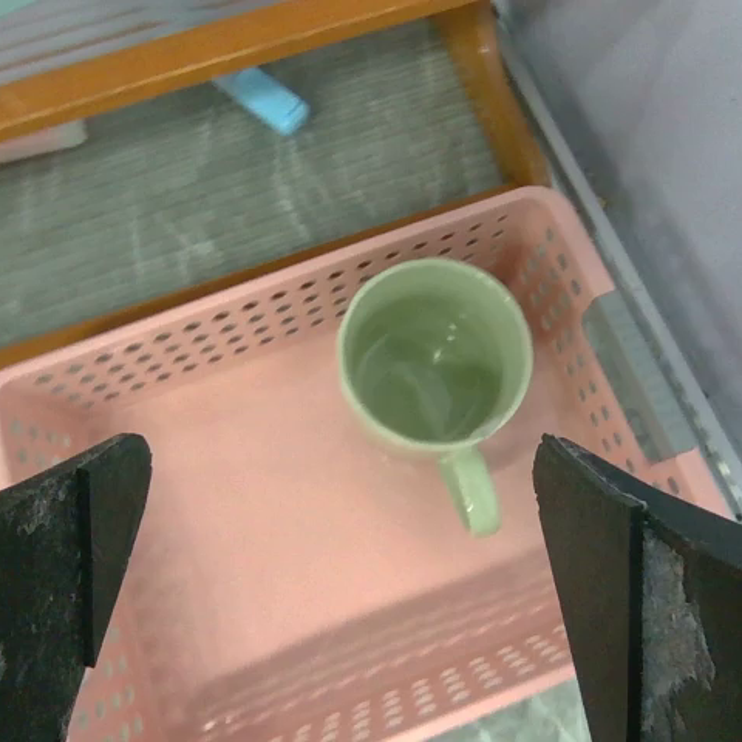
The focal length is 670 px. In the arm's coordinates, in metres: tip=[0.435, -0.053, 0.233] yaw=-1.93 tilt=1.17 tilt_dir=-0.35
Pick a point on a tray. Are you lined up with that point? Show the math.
Tray: at (323, 619)
Spot straight below the gripper: (367, 523)
Gap right in the image ≈ -0.023 m
Gap up in the image ≈ -0.049 m
Image right, in the arm's axes = (cos(yaw), sin(yaw)) = (cos(-1.93), sin(-1.93)) = (-0.352, -0.936)
Image up, in the arm's axes = (-sin(yaw), cos(yaw)) = (0.936, -0.352)
Move = gap right × image right + gap up × image up = -0.023 × (-0.352, -0.936) + (-0.049) × (0.936, -0.352) = (-0.038, 0.039) m
Goal = tip + move = (0.435, -0.053) + (-0.038, 0.039) = (0.397, -0.014) m
Distance to move = √((-0.038)² + 0.039²) = 0.054 m
Lined up (within 0.02 m)? 0.054 ≥ 0.02, so no
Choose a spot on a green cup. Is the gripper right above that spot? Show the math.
Green cup: at (433, 339)
Spot straight below the gripper: (367, 523)
Gap right in the image ≈ 0.038 m
Gap up in the image ≈ 0.101 m
Image right, in the arm's axes = (cos(yaw), sin(yaw)) = (cos(-1.93), sin(-1.93)) = (-0.352, -0.936)
Image up, in the arm's axes = (-sin(yaw), cos(yaw)) = (0.936, -0.352)
Move = gap right × image right + gap up × image up = 0.038 × (-0.352, -0.936) + 0.101 × (0.936, -0.352) = (0.081, -0.071) m
Goal = tip + move = (0.435, -0.053) + (0.081, -0.071) = (0.516, -0.124) m
Distance to move = √(0.081² + (-0.071)²) = 0.108 m
Lined up (within 0.02 m)? 0.108 ≥ 0.02, so no
